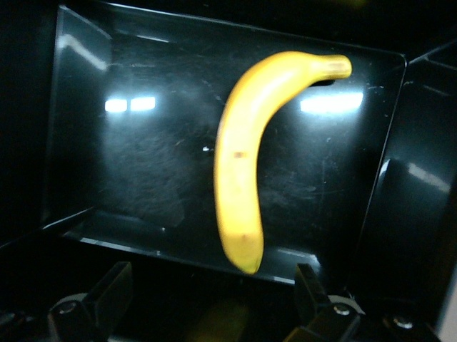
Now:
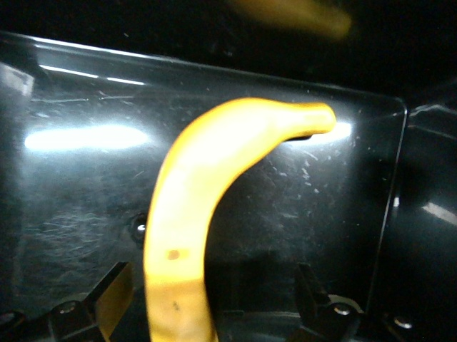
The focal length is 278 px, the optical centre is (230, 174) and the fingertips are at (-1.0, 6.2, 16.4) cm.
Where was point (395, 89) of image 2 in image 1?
[400, 45]
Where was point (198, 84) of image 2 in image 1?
[251, 42]
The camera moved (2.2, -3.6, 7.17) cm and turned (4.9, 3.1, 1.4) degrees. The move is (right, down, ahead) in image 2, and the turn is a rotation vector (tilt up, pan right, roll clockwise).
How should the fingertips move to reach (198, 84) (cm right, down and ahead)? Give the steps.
Match in image 1: (251, 42)
Lens distortion: small
With the camera's turn undone = (251, 42) rotated by (-4.9, -3.1, -1.4) degrees = (233, 70)
Disparity in x = 233 - 198 = 35 px
Pixels from centre = 233 - 230 = 3 px
Depth = (focal length * move right - pixels from centre * move ahead) / disparity = (278 * 2.2 - 3 * 7.17) / 35 = (611.6 - 21.51) / 35 = 590.09 / 35 = 16.9 cm
Right of the camera = (x - centre x) * depth / focal length = (198 - 230) * 16.9 / 278 = -1.9 cm
Down from the camera = (y - centre y) * depth / focal length = (84 - 174) * 16.9 / 278 = -5.5 cm
From the fingertips = (right, down, depth) - fingertips = (-1.9, -5.5, 16.9) - (-1.0, 6.2, 16.4) = (-0.9, -11.7, 0.5) cm
Between the fingers? no
